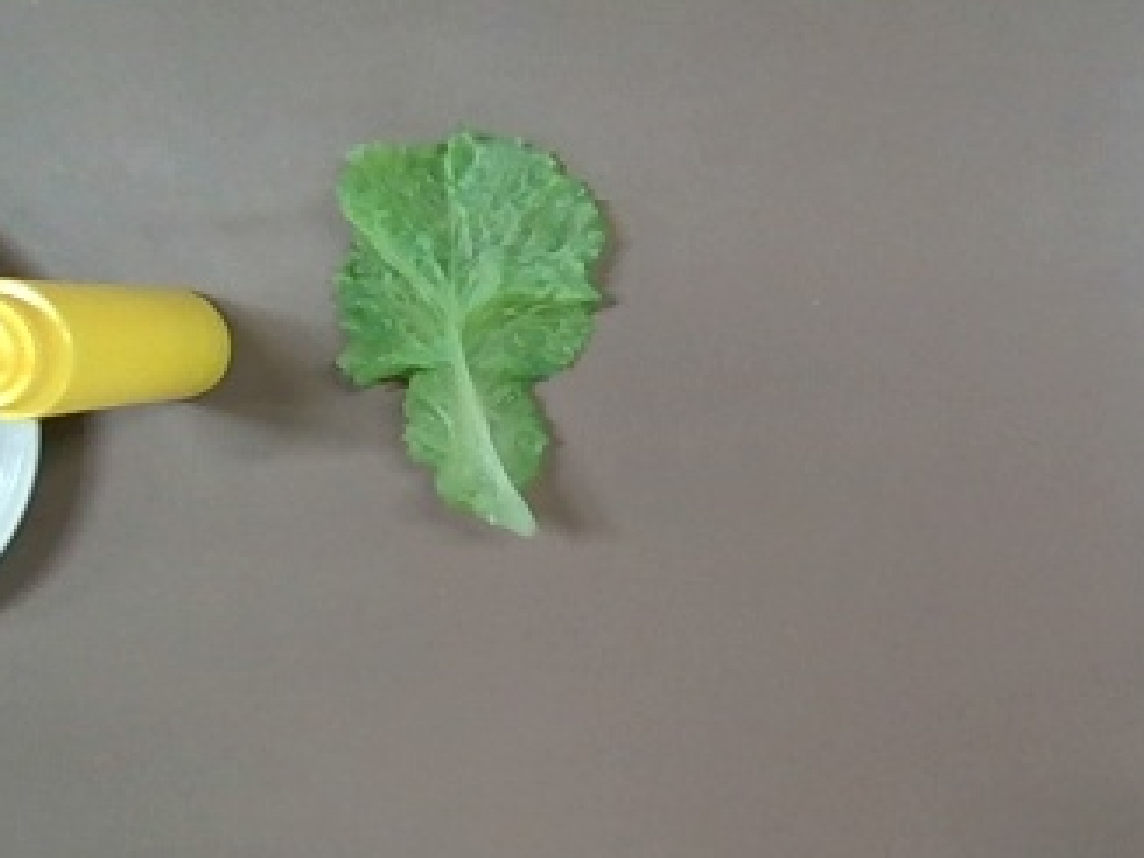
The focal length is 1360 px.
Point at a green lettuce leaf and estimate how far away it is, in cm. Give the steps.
Position in the image: (467, 285)
Endpoints: (470, 134), (470, 509)
Size in pixels = 509 − 134 = 375 px
True size ≈ 15.7 cm
Depth = focal length × true size / size in pixels = 1360 × 15.7 / 375 = 56.9 cm
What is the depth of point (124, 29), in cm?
57.0
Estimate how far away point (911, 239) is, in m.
0.575
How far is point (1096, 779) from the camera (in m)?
0.608
